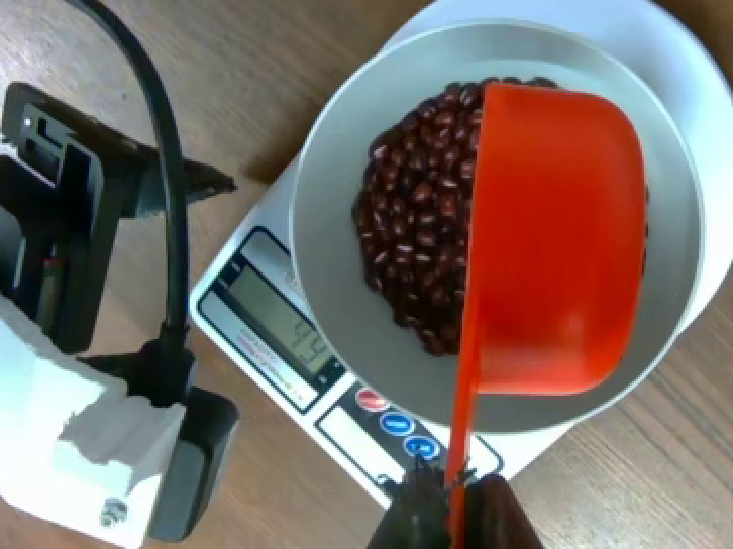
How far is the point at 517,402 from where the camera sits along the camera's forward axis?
0.20 metres

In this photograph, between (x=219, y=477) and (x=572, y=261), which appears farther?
(x=219, y=477)

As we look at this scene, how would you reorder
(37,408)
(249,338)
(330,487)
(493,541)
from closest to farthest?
(493,541)
(37,408)
(249,338)
(330,487)

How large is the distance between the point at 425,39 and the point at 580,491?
20.3 centimetres

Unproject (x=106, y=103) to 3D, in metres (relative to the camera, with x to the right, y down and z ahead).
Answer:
(-0.116, -0.077, 0.315)

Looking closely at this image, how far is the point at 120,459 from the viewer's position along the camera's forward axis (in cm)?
18.8

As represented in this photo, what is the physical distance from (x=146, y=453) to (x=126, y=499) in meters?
0.02

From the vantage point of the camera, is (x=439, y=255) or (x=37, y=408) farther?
(x=439, y=255)

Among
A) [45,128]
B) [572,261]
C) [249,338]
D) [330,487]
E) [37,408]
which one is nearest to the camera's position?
[572,261]

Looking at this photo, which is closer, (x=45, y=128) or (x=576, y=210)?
(x=576, y=210)

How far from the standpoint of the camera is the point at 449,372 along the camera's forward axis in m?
0.22

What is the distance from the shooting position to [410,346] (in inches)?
8.83

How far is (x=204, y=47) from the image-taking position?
29.3 centimetres

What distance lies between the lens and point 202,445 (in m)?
0.20

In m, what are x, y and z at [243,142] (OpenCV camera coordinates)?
(-0.052, -0.058, 0.296)

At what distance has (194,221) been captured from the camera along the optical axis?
0.31m

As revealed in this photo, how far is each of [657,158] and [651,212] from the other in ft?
0.07

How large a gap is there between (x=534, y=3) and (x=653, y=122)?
6.2 cm

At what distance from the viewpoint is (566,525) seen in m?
0.28

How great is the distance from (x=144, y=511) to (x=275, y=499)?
0.14 metres

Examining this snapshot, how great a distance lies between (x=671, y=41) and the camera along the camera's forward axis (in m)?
0.20

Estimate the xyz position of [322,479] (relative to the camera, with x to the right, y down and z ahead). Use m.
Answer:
(-0.020, 0.097, 0.319)

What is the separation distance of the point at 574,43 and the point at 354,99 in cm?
6.6
